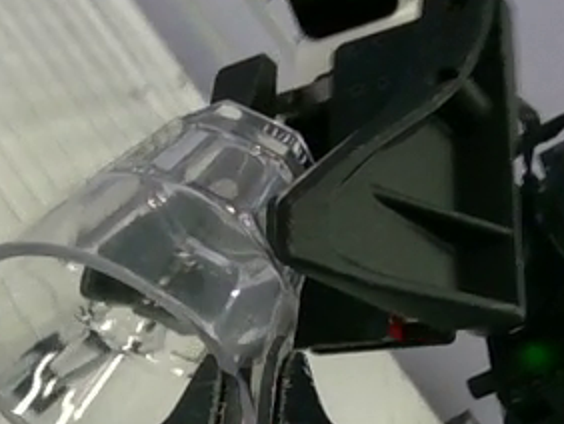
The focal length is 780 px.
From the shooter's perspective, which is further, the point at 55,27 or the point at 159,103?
the point at 159,103

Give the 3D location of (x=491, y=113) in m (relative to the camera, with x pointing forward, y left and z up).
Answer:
(0.217, -0.058, 0.027)

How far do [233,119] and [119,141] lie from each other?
0.46 meters

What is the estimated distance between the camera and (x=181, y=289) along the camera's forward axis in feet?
0.40

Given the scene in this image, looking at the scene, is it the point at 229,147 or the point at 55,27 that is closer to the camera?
the point at 229,147

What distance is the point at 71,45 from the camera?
26.54 inches

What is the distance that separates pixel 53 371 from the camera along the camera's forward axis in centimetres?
15.5

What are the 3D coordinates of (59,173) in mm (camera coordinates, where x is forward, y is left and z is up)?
(568, 160, 27)

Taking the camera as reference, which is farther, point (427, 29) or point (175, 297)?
point (427, 29)

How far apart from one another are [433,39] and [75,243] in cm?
13.2

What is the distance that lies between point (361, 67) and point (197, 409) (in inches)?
6.80

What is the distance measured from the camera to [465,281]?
0.20 meters

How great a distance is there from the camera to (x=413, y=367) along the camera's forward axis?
2.727ft

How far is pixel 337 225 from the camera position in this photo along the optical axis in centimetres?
16.2

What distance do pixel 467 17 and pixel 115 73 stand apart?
1.717 feet

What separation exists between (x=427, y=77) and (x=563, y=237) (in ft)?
0.37

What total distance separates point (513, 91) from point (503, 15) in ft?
0.07

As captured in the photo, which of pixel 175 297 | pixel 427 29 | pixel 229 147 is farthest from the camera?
pixel 427 29

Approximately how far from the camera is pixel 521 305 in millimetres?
196

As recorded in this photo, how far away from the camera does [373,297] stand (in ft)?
0.57

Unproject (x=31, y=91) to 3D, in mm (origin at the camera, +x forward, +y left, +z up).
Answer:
(597, 188, 90)

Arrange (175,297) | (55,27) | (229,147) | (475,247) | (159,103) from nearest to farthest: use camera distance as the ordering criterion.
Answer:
(175,297)
(229,147)
(475,247)
(55,27)
(159,103)

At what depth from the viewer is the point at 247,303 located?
0.13 meters
